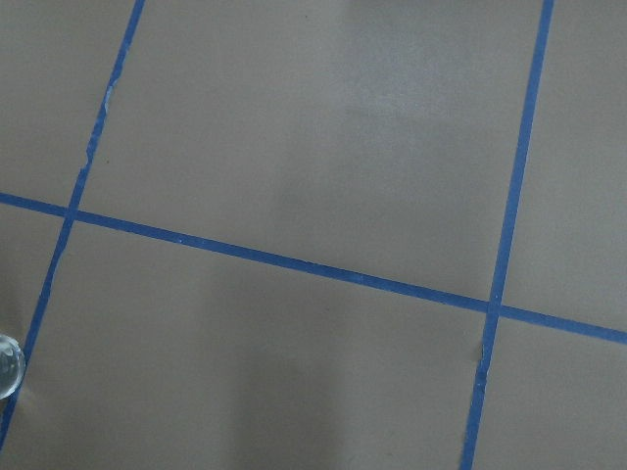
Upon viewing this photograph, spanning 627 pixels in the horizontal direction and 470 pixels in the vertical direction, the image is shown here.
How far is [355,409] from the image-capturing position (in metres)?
0.391

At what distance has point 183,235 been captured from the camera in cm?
42.5

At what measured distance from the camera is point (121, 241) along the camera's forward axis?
0.428 metres

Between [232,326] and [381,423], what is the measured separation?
0.507ft

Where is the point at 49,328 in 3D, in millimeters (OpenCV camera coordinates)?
(-246, 88, 420)

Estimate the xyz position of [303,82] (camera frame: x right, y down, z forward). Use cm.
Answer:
(-1.1, -14.7, 44.0)

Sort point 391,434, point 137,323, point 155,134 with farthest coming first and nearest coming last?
1. point 155,134
2. point 137,323
3. point 391,434

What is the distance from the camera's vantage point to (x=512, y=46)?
1.416 ft

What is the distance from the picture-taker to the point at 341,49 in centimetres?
44.3

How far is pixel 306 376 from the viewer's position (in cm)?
39.8

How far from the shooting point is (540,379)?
0.384m

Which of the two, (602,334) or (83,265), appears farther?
(83,265)

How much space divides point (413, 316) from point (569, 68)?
276mm

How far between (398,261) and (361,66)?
0.633 feet

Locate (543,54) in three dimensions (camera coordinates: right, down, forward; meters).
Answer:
(0.217, -0.170, 0.429)

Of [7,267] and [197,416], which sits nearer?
[197,416]

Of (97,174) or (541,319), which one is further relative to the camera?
(97,174)

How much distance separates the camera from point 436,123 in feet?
1.394

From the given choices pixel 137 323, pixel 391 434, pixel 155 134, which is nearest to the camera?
pixel 391 434

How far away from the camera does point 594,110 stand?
0.417m

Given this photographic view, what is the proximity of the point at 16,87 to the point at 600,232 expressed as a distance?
0.580 m

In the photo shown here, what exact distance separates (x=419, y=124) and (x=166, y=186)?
24.8 centimetres

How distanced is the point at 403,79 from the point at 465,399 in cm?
29.6
